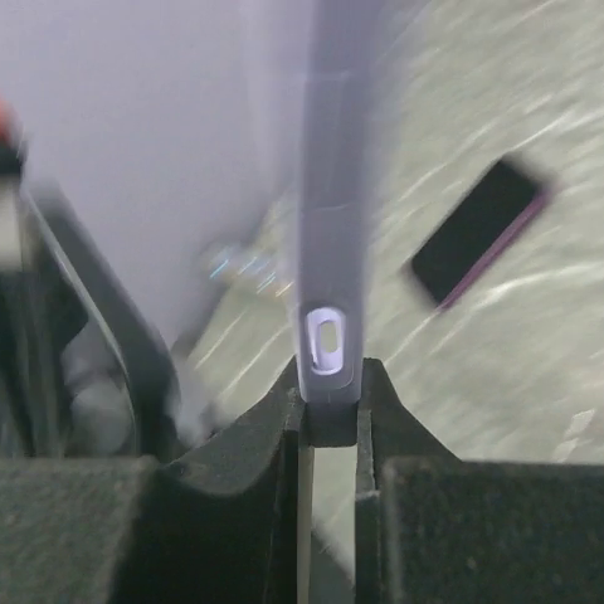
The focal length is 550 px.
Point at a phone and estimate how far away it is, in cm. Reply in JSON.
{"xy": [501, 206], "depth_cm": 46.9}
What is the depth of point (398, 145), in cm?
61.1
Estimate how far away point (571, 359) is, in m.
0.390
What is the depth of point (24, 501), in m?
0.033
